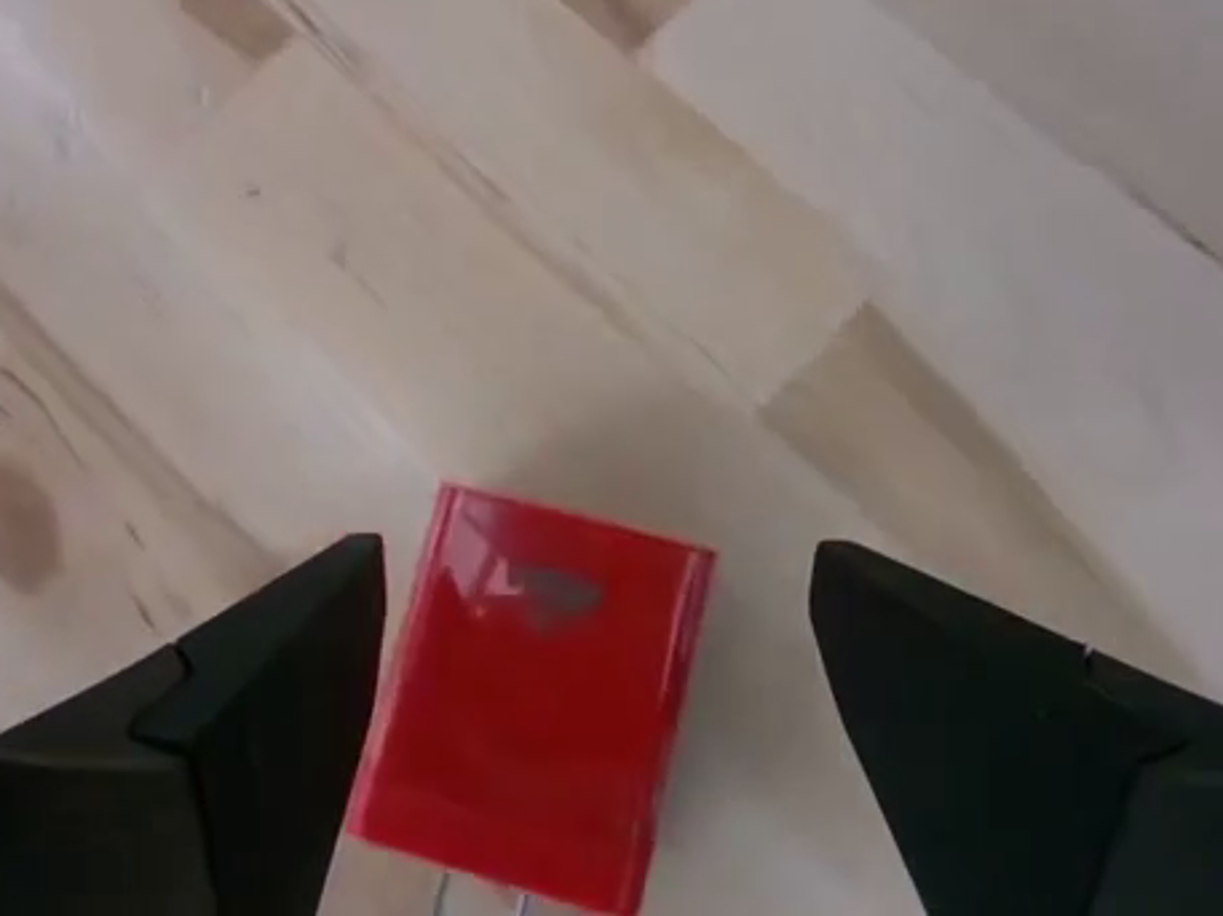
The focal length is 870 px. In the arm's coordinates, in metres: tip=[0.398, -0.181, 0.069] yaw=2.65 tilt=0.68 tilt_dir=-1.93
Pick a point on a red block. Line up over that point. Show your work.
Red block: pixel (531, 692)
Spot straight below the gripper: (605, 614)
Error right in the image ≈ -0.012 m
Error up in the image ≈ -0.011 m
Image right, in the arm's axes = (cos(yaw), sin(yaw)) = (cos(2.65), sin(2.65)) = (-0.882, 0.472)
Image up, in the arm's axes = (-sin(yaw), cos(yaw)) = (-0.472, -0.882)
Move = error right × image right + error up × image up = -0.012 × (-0.882, 0.472) + (-0.011) × (-0.472, -0.882) = (0.016, 0.004) m
Target = tip + move = (0.398, -0.181) + (0.016, 0.004) = (0.414, -0.177) m
Length of the move = √(0.016² + 0.004²) = 0.016 m
Already lined up (within 0.02 m)? 0.016 < 0.02, so yes
